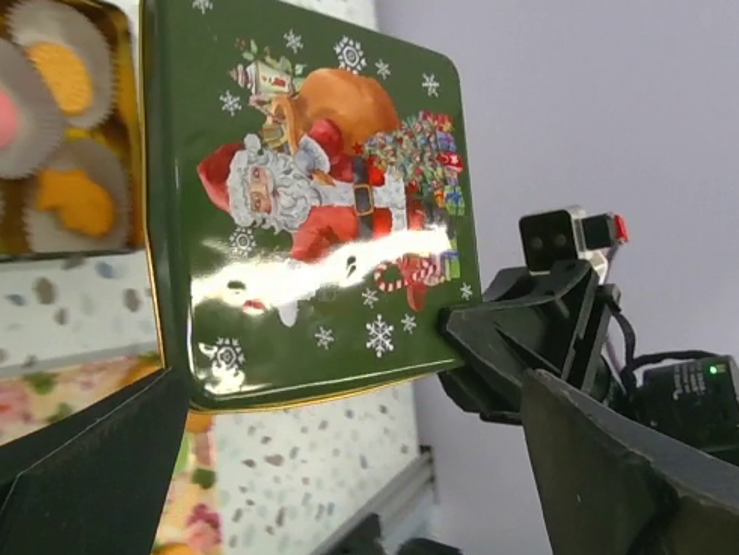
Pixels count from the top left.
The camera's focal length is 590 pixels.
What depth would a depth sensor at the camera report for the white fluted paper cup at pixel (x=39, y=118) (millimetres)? 383
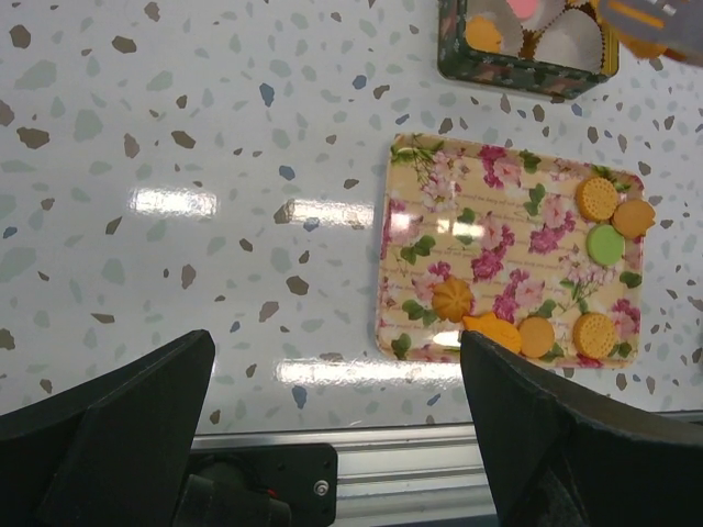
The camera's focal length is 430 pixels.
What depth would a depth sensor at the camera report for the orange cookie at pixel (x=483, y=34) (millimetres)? 417
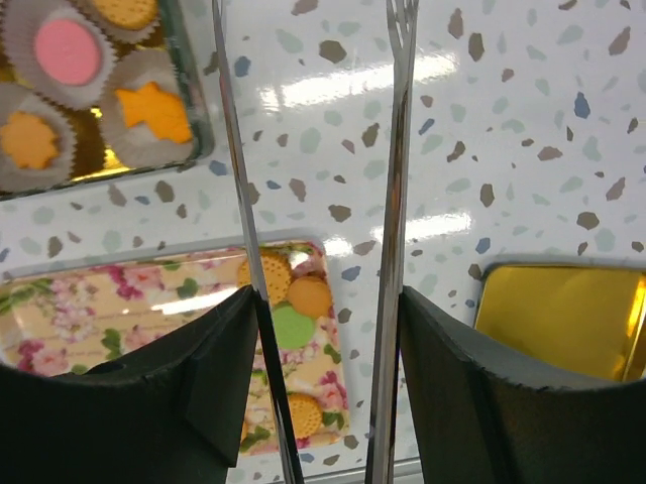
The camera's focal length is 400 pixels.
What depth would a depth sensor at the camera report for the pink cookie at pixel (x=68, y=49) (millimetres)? 280
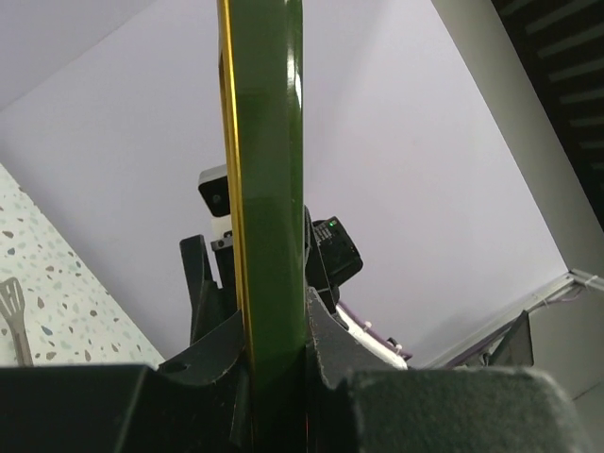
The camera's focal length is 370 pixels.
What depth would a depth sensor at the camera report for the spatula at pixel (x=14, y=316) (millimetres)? 555
